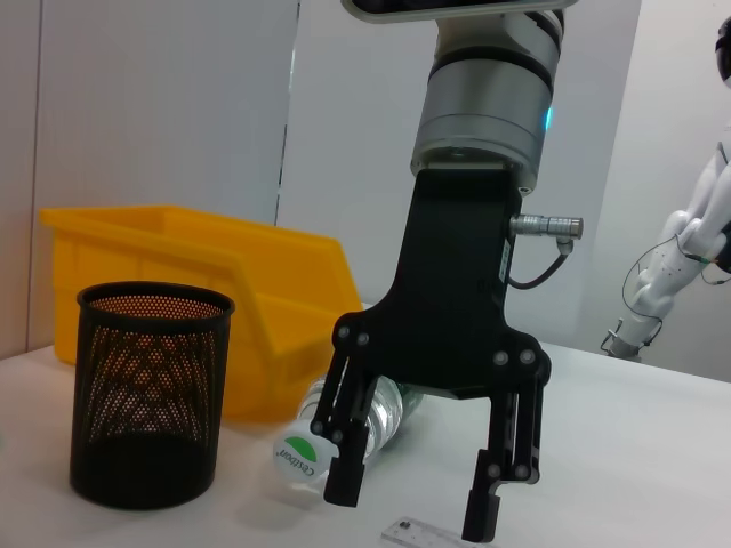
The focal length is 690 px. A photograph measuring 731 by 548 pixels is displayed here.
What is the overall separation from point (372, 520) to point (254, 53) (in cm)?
57.8

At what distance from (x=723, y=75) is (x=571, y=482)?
1.810 meters

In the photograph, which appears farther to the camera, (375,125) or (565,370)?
(375,125)

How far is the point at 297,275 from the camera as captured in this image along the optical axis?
0.584m

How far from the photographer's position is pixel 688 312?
2365 millimetres

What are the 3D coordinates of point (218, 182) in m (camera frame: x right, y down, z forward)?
(-0.156, -0.107, 0.780)

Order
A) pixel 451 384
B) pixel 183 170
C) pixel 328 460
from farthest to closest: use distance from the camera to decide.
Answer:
pixel 183 170 > pixel 328 460 > pixel 451 384

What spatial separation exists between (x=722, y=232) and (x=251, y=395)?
5.558 ft

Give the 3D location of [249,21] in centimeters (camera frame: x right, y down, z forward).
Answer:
(-12.0, -28.3, 77.4)

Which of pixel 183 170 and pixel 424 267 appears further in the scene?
pixel 183 170

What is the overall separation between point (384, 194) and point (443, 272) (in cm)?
60.7

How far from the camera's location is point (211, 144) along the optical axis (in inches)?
29.67

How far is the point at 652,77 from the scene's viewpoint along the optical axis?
7.749 feet

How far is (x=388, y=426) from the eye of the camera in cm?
44.0

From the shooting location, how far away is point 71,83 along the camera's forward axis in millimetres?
558

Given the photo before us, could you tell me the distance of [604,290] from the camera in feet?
8.282

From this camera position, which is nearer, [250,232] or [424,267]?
[424,267]

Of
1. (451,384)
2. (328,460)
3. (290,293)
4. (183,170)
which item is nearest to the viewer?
(451,384)

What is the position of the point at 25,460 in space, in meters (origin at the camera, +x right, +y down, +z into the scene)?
(-0.190, 0.105, 0.401)

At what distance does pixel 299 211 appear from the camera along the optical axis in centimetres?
91.5

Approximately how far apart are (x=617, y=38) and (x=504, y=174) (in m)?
0.575

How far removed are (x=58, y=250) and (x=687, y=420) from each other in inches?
21.33

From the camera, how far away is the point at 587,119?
0.788 meters
